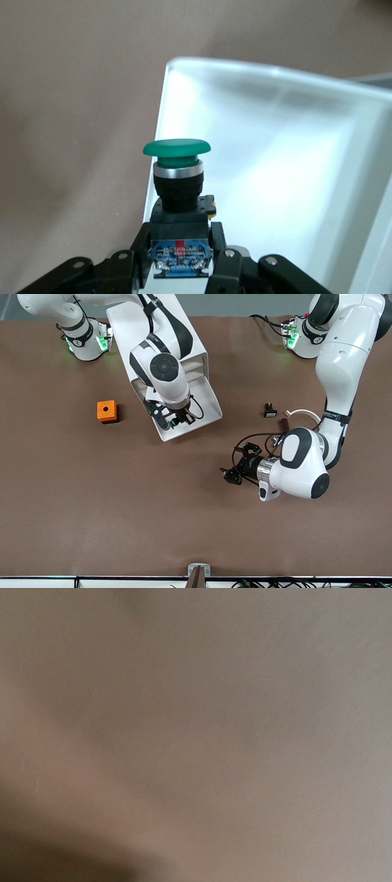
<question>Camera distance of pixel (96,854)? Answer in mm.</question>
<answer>381 millimetres.</answer>
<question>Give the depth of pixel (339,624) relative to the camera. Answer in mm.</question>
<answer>228 millimetres.</answer>
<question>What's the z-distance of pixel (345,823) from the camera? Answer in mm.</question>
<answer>362 millimetres.</answer>
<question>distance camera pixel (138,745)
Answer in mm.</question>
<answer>280 millimetres.</answer>
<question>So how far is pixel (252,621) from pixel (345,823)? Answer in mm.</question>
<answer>215 millimetres.</answer>
